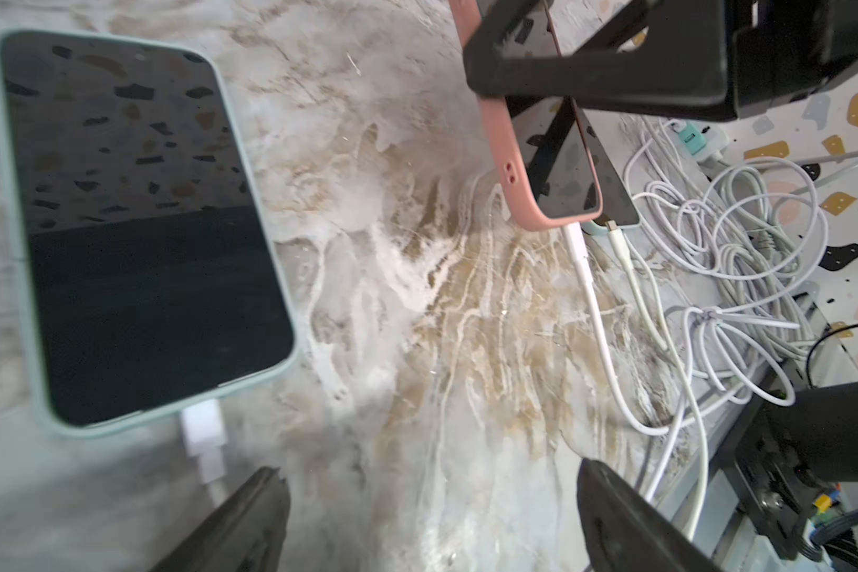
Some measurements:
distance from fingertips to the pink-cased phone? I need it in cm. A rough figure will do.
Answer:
12 centimetres
